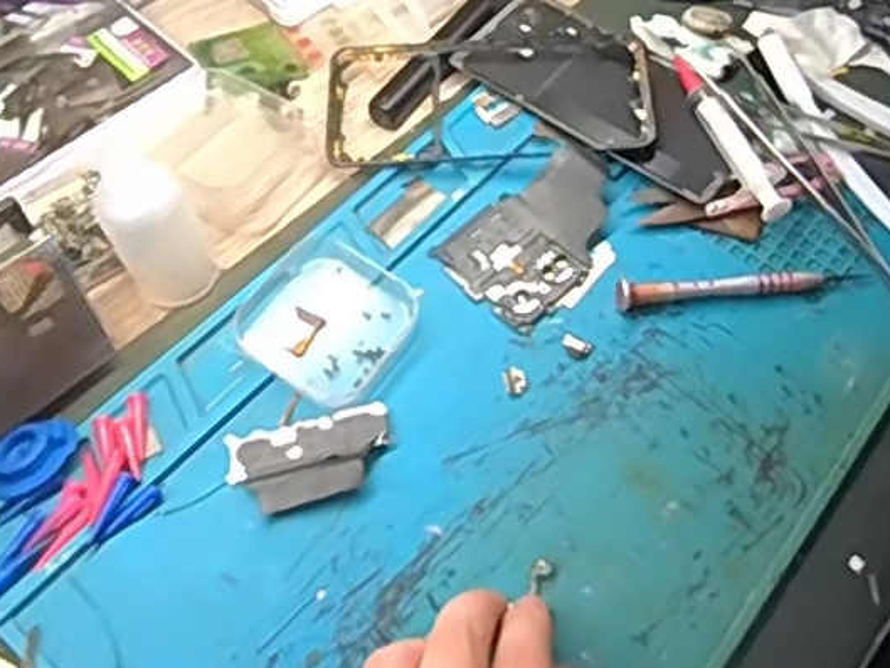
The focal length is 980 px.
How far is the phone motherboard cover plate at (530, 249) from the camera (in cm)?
45.0
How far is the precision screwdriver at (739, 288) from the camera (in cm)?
44.2
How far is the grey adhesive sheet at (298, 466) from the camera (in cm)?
38.6
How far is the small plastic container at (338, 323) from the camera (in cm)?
42.0
